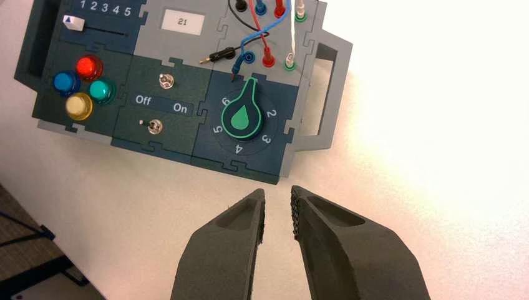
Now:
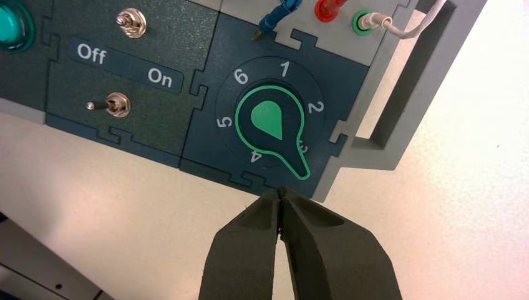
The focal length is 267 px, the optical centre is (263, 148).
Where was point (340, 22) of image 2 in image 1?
[277, 66]
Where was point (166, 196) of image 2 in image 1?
[183, 215]
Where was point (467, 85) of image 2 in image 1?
[388, 106]
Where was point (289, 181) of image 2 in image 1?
[262, 164]
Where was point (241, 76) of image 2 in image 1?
[226, 101]
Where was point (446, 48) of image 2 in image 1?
[340, 71]
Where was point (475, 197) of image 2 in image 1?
[427, 189]
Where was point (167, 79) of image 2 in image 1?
[184, 108]
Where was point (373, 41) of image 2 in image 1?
[297, 73]
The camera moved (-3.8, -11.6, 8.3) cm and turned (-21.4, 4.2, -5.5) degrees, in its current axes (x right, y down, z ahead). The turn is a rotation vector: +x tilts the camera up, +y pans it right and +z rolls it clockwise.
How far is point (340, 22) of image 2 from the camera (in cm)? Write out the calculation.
In image 1: (277, 66)
Lens distortion: small
Corrected for the turn = (277, 66) rotated by (21.4, -4.2, 5.5) degrees = (273, -62)
Disparity in y = -62 - 22 = -84 px
Pixels from centre = -62 - 148 = -210 px
Depth = (focal length * move down - pixels from centre * move ahead) / disparity = (267 * (-11.6) - (-210) * 8.3) / (-84) = (-3097.2 - (-1743)) / (-84) = -1354.2 / (-84) = 16.1 cm
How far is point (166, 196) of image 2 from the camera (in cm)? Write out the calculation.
In image 1: (183, 215)
Lens distortion: small
Corrected for the turn = (183, 215) rotated by (21.4, -4.2, 5.5) degrees = (161, 105)
Disparity in y = 105 - 196 = -91 px
Pixels from centre = 105 - 148 = -43 px
Depth = (focal length * move down - pixels from centre * move ahead) / disparity = (267 * (-11.6) - (-43) * 8.3) / (-91) = (-3097.2 - (-356.9)) / (-91) = -2740.3 / (-91) = 30.1 cm
